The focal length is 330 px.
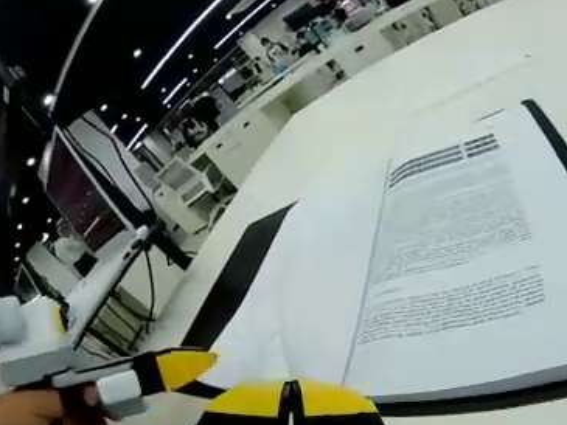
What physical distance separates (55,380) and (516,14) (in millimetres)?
985

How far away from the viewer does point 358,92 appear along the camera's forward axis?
0.827 m

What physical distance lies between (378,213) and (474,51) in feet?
1.498

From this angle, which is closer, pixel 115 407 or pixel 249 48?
pixel 115 407

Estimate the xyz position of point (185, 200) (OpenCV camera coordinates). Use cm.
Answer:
(-106.4, -13.8, 347.4)

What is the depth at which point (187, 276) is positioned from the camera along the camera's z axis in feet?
2.029

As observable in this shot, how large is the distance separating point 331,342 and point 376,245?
0.099 m

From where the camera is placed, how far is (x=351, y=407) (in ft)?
0.264

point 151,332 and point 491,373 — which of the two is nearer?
point 491,373

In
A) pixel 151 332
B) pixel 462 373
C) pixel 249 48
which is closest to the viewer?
pixel 462 373

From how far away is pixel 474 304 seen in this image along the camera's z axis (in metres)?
0.171

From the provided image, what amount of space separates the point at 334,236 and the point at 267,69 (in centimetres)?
596.8

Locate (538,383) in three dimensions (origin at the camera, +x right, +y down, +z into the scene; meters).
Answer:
(0.131, 0.083, 0.112)

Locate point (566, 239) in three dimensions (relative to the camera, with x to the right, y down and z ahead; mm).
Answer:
(176, 12, 148)

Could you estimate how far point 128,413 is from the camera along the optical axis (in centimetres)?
19.6

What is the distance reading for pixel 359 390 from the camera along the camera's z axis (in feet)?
0.597

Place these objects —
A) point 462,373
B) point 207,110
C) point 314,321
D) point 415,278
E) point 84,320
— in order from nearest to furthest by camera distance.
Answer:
point 462,373, point 415,278, point 314,321, point 84,320, point 207,110

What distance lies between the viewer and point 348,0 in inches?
153.83

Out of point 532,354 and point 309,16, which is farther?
point 309,16

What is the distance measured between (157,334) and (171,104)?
5.920 metres

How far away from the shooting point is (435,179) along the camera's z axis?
0.295m

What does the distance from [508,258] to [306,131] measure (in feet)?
2.392

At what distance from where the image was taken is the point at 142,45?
4.310 meters
